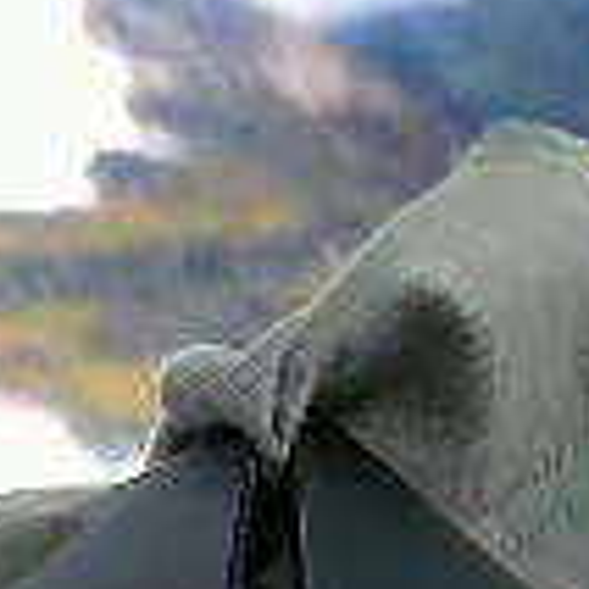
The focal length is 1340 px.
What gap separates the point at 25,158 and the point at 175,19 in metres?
0.143

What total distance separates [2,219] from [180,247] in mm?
99

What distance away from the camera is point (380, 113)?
2.707 ft

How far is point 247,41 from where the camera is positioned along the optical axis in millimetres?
818

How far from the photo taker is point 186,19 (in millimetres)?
814

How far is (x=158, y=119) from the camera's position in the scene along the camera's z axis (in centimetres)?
77.2

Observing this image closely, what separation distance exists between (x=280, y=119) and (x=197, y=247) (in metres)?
0.106

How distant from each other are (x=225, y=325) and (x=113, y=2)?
22.0 cm

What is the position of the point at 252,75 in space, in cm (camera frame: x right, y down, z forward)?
(-2.5, -13.3, 80.7)

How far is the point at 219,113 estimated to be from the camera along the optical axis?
78.7 cm

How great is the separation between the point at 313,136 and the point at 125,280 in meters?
0.157

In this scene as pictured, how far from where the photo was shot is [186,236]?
74.8 centimetres

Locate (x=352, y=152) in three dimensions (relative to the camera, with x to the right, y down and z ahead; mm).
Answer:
(35, -86, 806)

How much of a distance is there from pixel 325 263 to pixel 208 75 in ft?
0.450

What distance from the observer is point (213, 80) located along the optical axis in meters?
0.797

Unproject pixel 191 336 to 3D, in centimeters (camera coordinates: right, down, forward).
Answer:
(-5.6, 2.2, 72.2)

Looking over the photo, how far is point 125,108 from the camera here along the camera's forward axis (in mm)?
769

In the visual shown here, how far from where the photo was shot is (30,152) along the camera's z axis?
0.737 m
